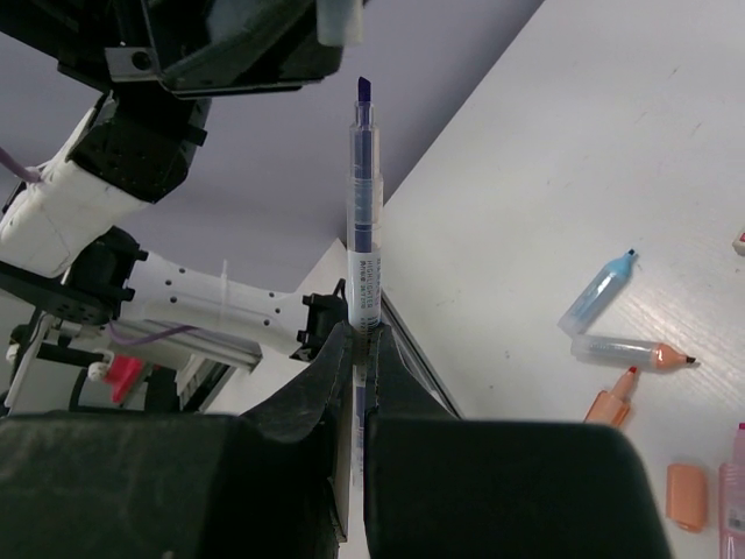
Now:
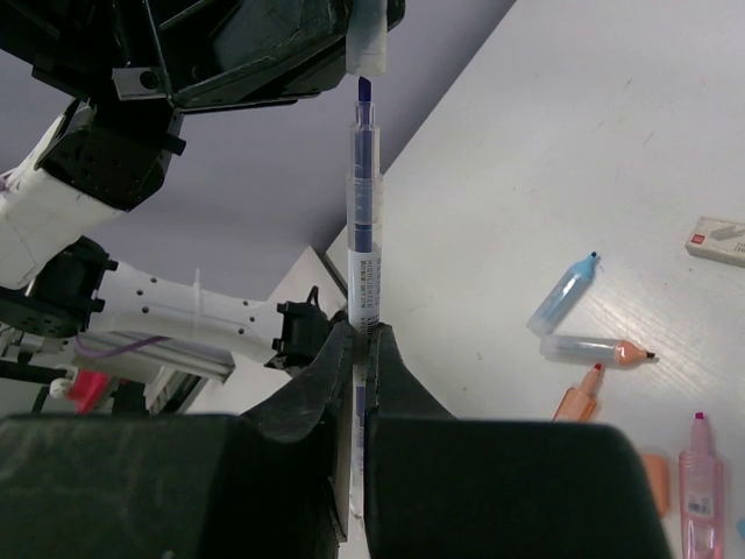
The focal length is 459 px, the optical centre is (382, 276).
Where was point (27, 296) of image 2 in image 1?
[62, 284]
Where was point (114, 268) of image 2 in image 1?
[144, 258]
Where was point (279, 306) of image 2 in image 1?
[305, 299]
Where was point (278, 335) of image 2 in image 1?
[303, 328]
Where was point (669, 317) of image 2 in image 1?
[713, 320]
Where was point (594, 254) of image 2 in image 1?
[631, 252]
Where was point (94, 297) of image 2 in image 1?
[125, 286]
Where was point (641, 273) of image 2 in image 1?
[683, 272]
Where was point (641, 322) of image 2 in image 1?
[681, 324]
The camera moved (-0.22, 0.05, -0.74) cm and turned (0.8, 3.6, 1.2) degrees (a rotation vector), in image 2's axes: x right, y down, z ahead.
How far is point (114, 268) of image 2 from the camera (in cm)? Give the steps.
Match in image 1: (144, 258)
Lens distortion: small
Without the rotation = (144, 258) rotated by (-0.8, -3.6, -1.2) degrees = (106, 269)
Shift in x = 106 - 114 = -8 px, too small to triangulate
Estimated depth ≈ 46.4 cm
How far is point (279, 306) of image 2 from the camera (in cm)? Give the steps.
Match in image 1: (305, 299)
Lens distortion: small
Without the rotation = (305, 299) rotated by (-0.8, -3.6, -1.2) degrees = (275, 308)
Shift in x = 275 - 279 = -4 px, too small to triangulate
Estimated depth ≈ 54.7 cm
